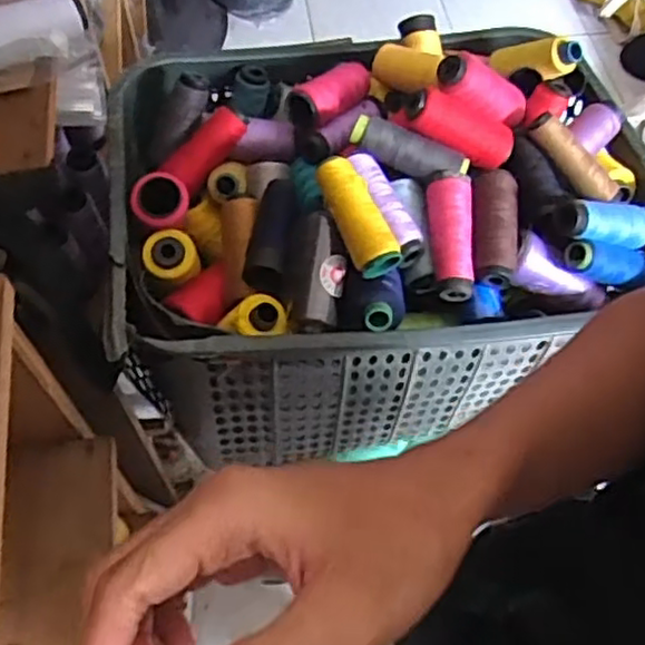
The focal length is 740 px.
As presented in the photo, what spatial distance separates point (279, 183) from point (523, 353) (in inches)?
11.41

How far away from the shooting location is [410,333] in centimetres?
64.9

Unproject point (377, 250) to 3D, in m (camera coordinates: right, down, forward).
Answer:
(0.047, -0.062, 0.621)

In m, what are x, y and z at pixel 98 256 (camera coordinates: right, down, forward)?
(-0.242, -0.073, 0.812)

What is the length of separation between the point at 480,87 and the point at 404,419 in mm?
360

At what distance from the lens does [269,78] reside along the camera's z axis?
82.2 cm

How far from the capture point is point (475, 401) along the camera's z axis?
2.650ft

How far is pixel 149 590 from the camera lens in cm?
23.2

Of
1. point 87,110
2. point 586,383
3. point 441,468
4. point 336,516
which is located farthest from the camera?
point 87,110

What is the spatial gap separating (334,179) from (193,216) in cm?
21.2

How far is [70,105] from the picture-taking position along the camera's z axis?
803 millimetres

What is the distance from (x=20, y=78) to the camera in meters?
0.586

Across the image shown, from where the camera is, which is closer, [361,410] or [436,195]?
[436,195]

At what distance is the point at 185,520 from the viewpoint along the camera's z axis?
0.774ft

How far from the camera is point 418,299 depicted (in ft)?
2.323

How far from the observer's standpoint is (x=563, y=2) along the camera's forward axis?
200.8cm

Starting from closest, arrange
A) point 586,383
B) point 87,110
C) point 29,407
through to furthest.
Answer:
point 586,383 → point 29,407 → point 87,110

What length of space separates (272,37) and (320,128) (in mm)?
1315

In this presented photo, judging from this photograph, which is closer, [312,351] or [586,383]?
[586,383]

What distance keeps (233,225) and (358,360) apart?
0.179 metres

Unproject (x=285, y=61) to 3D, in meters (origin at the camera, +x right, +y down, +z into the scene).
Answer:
(-0.043, -0.303, 0.828)

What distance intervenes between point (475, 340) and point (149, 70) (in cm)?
44.7

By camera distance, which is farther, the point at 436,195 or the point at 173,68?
the point at 173,68
